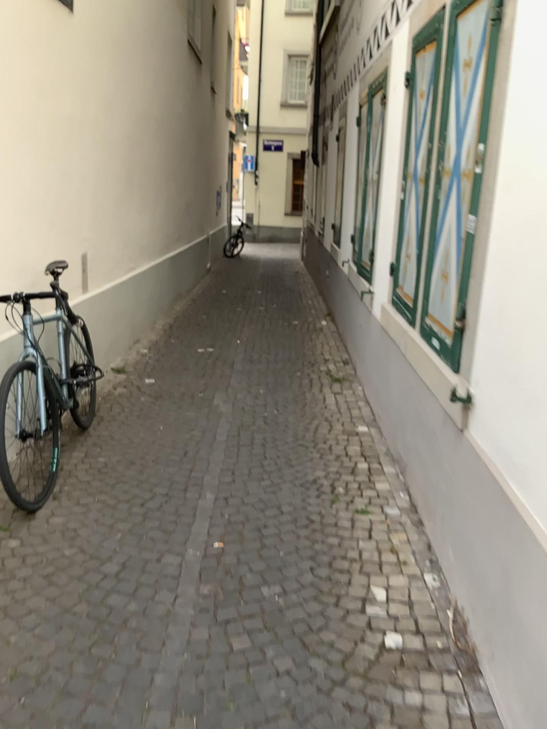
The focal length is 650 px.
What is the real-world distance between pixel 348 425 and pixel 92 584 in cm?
225

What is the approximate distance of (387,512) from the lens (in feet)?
10.1

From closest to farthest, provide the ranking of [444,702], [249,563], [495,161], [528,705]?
1. [528,705]
2. [444,702]
3. [495,161]
4. [249,563]

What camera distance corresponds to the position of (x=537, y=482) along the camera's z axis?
5.61ft

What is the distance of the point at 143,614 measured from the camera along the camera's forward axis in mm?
2329

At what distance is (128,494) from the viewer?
3207 millimetres

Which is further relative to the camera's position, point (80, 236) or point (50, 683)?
point (80, 236)

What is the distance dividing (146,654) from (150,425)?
7.08ft

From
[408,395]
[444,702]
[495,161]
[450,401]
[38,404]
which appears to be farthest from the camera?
[408,395]

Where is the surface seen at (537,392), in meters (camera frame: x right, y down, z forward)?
(0.71, 0.08, 1.74)

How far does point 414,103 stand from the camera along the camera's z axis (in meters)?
3.44

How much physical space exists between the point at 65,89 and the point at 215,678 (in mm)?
3577

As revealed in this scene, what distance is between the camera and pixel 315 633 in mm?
2255

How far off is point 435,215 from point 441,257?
264 millimetres

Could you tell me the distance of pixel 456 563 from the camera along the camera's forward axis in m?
2.38

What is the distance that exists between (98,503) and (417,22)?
2946 millimetres

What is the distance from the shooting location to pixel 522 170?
1.91 m

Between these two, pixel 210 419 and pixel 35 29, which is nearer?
pixel 35 29

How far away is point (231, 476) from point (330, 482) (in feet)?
1.77

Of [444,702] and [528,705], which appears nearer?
[528,705]

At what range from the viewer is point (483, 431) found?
2197mm

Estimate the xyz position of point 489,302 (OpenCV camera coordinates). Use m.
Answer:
(0.73, -0.21, 2.18)

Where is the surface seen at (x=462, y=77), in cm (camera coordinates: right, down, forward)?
(76, -116, 260)
